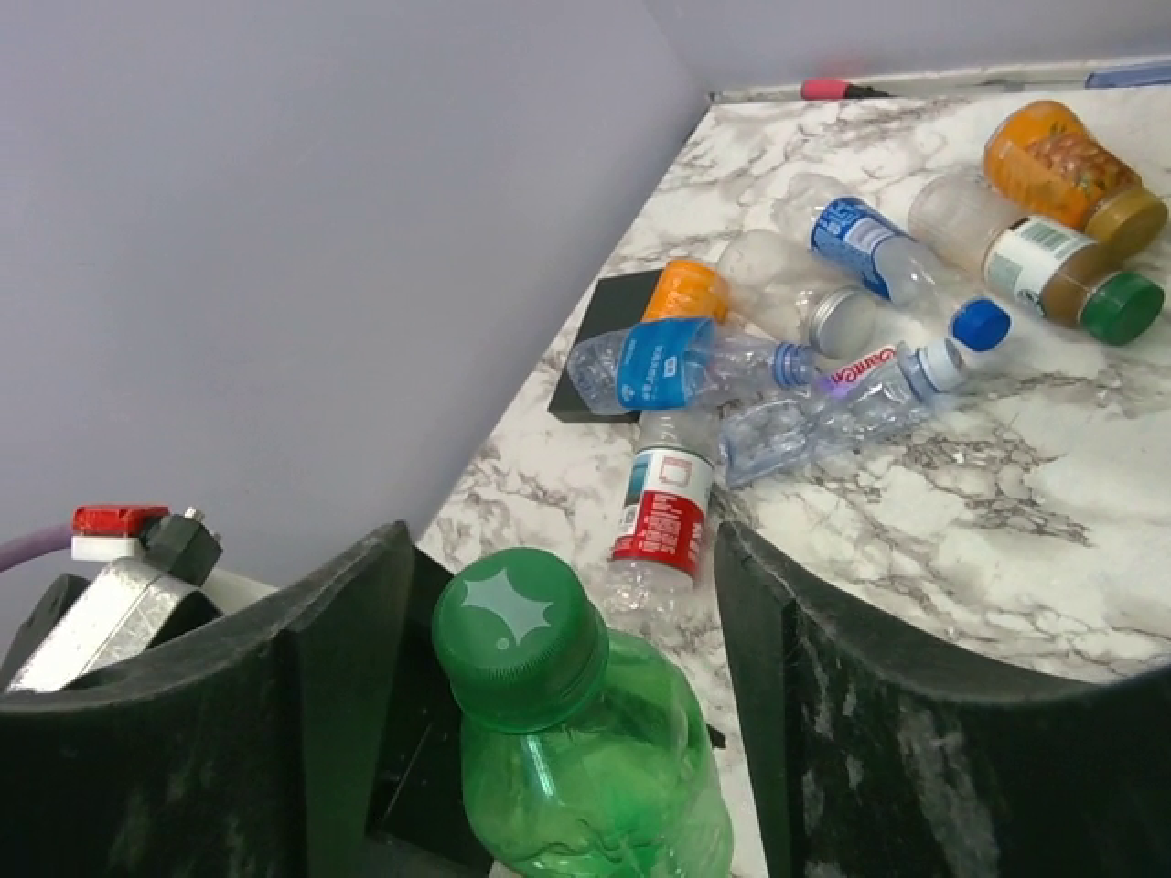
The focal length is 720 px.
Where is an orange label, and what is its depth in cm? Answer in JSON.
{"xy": [688, 291], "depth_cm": 61.1}
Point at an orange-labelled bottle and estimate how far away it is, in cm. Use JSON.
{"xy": [1047, 163], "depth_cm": 45.2}
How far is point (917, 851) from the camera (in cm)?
6.3
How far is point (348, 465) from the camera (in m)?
0.766
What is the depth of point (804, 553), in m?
0.498
